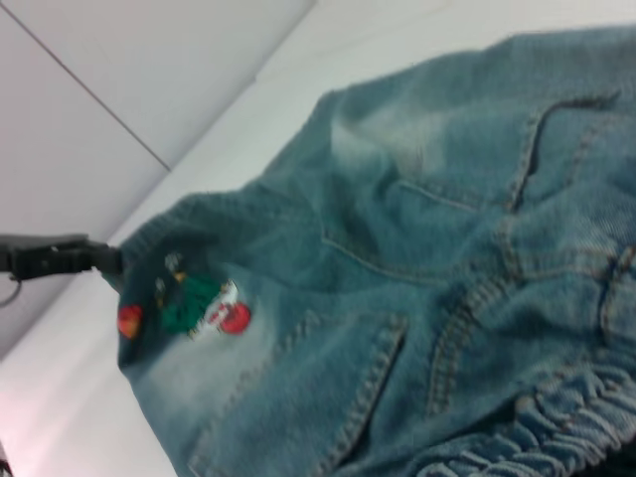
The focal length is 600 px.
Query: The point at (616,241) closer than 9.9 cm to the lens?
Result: No
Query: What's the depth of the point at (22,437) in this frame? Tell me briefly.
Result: Measured from the camera, the point at (22,437) is 57 cm away.
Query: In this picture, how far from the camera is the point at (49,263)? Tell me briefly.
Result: The distance between the lens and the point at (49,263) is 50 cm.
